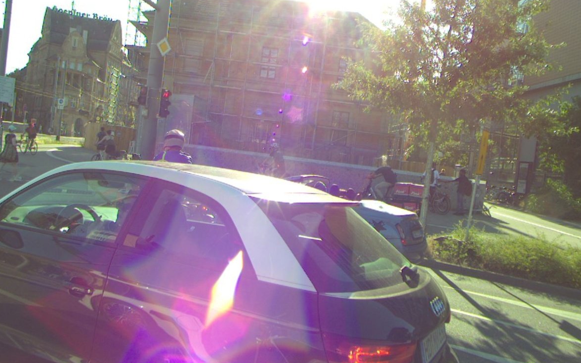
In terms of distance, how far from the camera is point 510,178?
141 ft

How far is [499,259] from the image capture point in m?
9.39

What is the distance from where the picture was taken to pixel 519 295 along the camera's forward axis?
26.1ft

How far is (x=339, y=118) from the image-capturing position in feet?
134

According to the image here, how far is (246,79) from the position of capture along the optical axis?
37210mm

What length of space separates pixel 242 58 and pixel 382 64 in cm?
2856

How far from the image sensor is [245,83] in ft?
121

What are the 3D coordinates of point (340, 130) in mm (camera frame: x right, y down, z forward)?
(3835, -3855, 38319)

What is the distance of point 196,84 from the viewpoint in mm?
37094

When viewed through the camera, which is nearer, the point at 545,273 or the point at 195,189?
the point at 195,189

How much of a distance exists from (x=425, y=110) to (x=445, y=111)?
2.00 feet

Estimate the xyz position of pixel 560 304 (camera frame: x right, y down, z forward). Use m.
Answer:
(4.05, 1.78, 7.67)

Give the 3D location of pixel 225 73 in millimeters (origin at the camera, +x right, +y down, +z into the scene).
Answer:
(-5204, -8309, 38296)

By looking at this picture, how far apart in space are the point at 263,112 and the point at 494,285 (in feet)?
99.4

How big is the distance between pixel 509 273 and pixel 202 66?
32705 millimetres

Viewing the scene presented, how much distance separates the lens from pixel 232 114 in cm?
3660

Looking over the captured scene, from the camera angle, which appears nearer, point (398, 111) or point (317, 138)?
point (398, 111)

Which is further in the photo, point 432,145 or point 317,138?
point 317,138

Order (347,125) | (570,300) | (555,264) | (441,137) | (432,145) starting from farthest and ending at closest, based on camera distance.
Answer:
(347,125) > (441,137) > (432,145) > (555,264) > (570,300)

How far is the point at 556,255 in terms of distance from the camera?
9149 millimetres

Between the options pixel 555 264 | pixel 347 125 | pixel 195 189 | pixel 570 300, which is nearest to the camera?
pixel 195 189

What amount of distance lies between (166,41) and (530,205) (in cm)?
2083

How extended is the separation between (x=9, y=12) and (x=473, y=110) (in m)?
23.8
